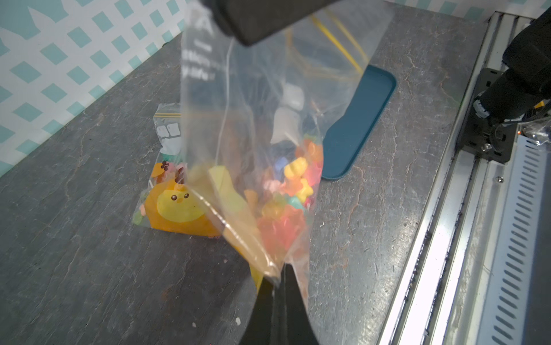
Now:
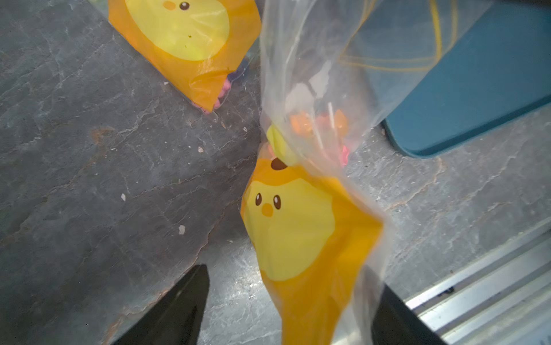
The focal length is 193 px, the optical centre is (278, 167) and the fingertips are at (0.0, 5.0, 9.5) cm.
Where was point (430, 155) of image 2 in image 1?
[348, 170]
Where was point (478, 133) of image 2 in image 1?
[365, 139]
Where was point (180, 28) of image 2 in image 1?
[188, 206]
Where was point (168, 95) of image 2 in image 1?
[194, 243]
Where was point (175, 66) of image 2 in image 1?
[192, 225]
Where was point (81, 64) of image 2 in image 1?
[142, 260]
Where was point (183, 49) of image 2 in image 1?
[193, 214]
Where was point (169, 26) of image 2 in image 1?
[183, 209]
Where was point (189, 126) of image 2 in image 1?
[213, 251]
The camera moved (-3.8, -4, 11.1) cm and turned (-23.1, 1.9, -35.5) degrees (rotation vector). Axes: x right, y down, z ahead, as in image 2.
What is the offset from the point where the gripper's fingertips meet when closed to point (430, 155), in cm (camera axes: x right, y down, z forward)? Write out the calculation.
Same point in image 1: (348, 170)
Lens distortion: small
With the camera's turn undone = (348, 170) rotated by (23.1, -1.9, 35.5) degrees = (352, 135)
Parallax in x = 352 - 430 = -78 px
Pixels from centre = 352 - 278 = 74 px
Depth = (focal length · move right - pixels from centre · move ahead) / parallax = (193 · (-3.8) - 74 · 11.1) / (-78) = (-733.4 - 821.4) / (-78) = -1554.8 / (-78) = 19.9 cm
Right of the camera = (x - centre x) · depth / focal length = (430 - 278) · 19.9 / 193 = 15.7 cm
Down from the camera = (y - centre y) · depth / focal length = (155 - 167) · 19.9 / 193 = -1.2 cm
From the fingertips = (right, down, depth) - fingertips = (15.7, -1.2, 19.9) - (0.0, 5.0, 9.5) = (15.7, -6.2, 10.4) cm
Would the fingertips close on that exact spot? no
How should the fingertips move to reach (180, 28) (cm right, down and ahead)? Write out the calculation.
Same point in image 1: (188, 206)
Lens distortion: small, but non-square pixels can throw off triangulation
Depth by eye ≈ 15.1 cm
Right of the camera ≈ -7.7 cm
Down from the camera ≈ -10.2 cm
From the fingertips = (right, down, depth) - fingertips = (-7.7, -10.2, 15.1) - (0.0, 5.0, 9.5) = (-7.7, -15.2, 5.6) cm
Would the fingertips close on that exact spot? no
